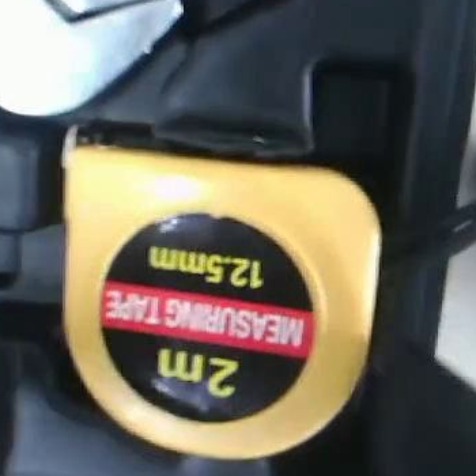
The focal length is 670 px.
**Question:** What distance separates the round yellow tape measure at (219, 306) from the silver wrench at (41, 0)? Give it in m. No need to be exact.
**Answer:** It's about 0.07 m.

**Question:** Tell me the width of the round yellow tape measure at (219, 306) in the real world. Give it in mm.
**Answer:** Best guess: 58 mm.

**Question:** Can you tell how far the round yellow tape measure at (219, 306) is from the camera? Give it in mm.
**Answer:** Somewhere near 127 mm.

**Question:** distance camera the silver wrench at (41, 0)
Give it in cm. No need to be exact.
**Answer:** I'd say 12 cm.

